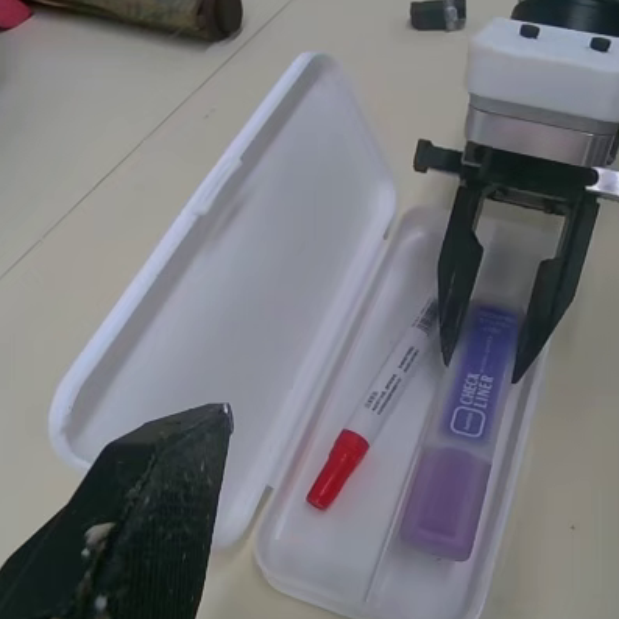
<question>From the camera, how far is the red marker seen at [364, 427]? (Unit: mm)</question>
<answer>Close to 246 millimetres.</answer>
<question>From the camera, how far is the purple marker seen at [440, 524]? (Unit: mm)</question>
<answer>Close to 221 millimetres.</answer>
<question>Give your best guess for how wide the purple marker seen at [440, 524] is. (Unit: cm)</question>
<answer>Probably around 2.6 centimetres.</answer>
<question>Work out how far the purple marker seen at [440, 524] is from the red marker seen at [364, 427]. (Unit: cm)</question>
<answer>It comes to 5.0 centimetres.</answer>
